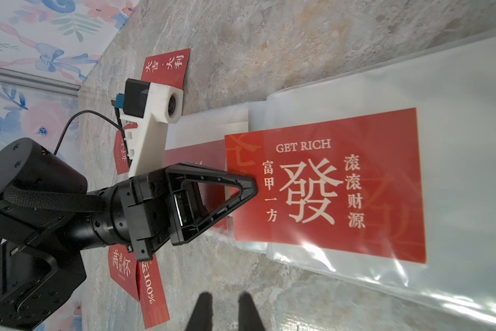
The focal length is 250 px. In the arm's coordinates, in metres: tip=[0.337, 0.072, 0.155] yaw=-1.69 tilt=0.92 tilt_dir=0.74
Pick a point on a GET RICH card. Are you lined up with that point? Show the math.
GET RICH card: at (326, 186)
Where the gripper would land if it went straight down: (354, 247)
Gap right in the picture ≈ -0.017 m
Gap up in the picture ≈ 0.042 m
Picture right, in the arm's axes = (cos(yaw), sin(yaw)) = (cos(-1.69), sin(-1.69)) = (-0.119, -0.993)
Picture up, in the arm's axes = (-sin(yaw), cos(yaw)) = (0.993, -0.119)
Move = gap right * picture right + gap up * picture up = -0.017 * (-0.119, -0.993) + 0.042 * (0.993, -0.119) = (0.044, 0.012) m
Goal = tip + move = (0.337, 0.072) + (0.044, 0.012) = (0.381, 0.084) m
Distance to move = sqrt(0.044^2 + 0.012^2) = 0.046 m
Lined up (within 0.02 m)? 0.046 >= 0.02, so no
